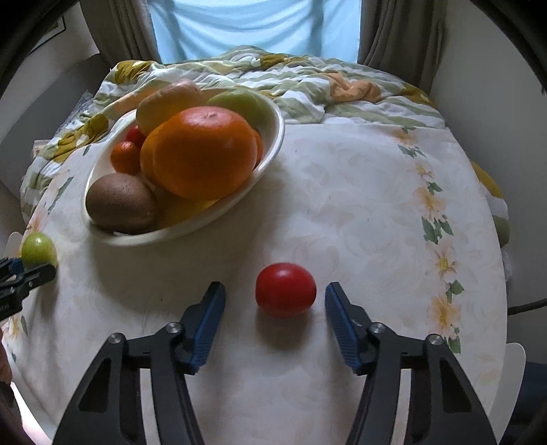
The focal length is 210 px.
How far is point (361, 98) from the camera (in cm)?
56.0
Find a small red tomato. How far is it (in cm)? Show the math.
Pixel: (285, 289)
Edge pixels: (255, 290), (316, 290)
Size in pixels = 316 − 255 = 61 px
Actual size ≈ 3.2 cm
Distance from the camera = focal length × actual size / size in pixels = 210 × 3.2 / 61 = 11.0 cm
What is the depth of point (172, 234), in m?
0.11
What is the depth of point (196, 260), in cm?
13.7
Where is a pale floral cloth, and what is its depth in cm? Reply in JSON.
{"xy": [342, 205], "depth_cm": 15.1}
